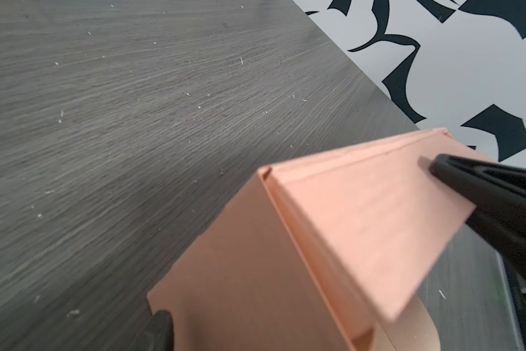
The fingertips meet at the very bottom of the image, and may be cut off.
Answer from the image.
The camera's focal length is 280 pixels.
Q: how much do we translate the arm in the plane perpendicular to the gripper's axis to target the paper box at x=314, y=244
In inches, please.
A: 1 inch right; 2 inches up
